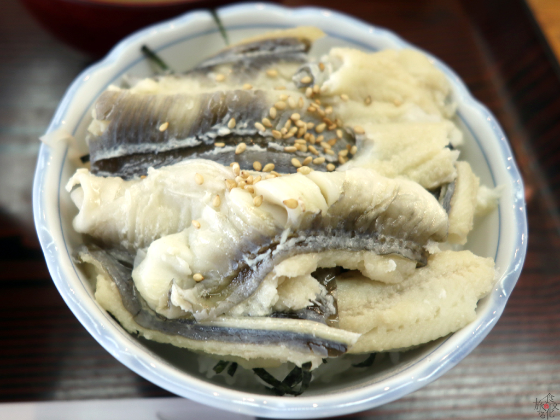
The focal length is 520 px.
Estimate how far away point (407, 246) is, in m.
0.134
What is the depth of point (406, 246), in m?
0.133
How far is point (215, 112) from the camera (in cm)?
14.4
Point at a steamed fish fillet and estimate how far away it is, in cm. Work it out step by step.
Position in the image: (255, 228)
Endpoints: (75, 225), (445, 219)
Size in pixels = √((445 − 75)² + (225 − 219)²) = 370 px
Physical size ≈ 9.0 cm
Depth = focal length × physical size / size in pixels = 520 × 9.0 / 370 = 12.6 cm
